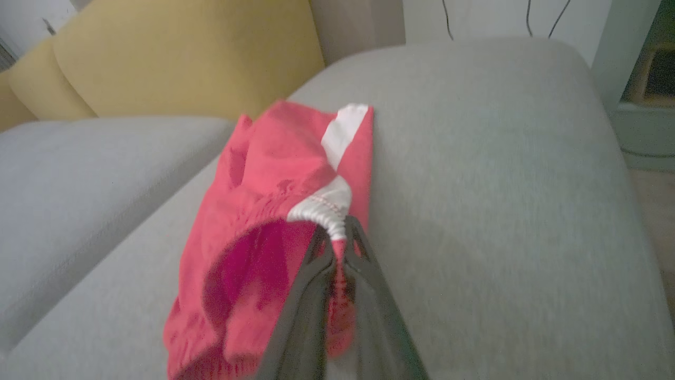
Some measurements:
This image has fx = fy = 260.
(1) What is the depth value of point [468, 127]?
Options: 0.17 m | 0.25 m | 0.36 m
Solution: 0.25 m
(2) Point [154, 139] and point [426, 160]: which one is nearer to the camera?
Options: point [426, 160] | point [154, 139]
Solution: point [426, 160]
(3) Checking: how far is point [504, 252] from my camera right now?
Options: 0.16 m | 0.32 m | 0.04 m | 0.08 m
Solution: 0.16 m
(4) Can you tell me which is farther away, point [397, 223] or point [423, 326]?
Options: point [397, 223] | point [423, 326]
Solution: point [397, 223]
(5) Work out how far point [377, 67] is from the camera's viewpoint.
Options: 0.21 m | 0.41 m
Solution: 0.41 m
